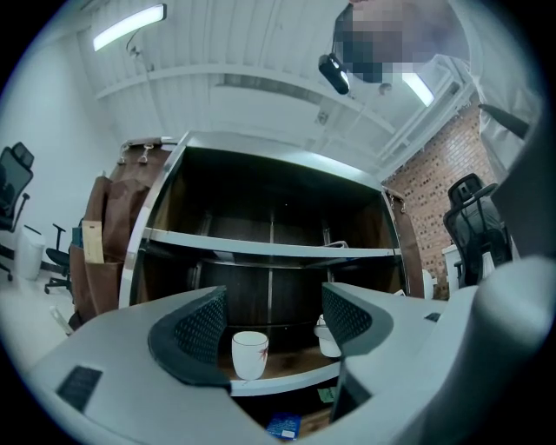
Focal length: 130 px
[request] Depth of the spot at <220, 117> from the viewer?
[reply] 57.8 in
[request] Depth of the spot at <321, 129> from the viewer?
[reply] 71.1 in
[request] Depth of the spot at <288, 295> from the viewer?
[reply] 25.5 in
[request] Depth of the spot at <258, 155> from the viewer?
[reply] 13.4 in
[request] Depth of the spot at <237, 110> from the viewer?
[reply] 55.6 in
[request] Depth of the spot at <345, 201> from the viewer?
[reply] 21.4 in
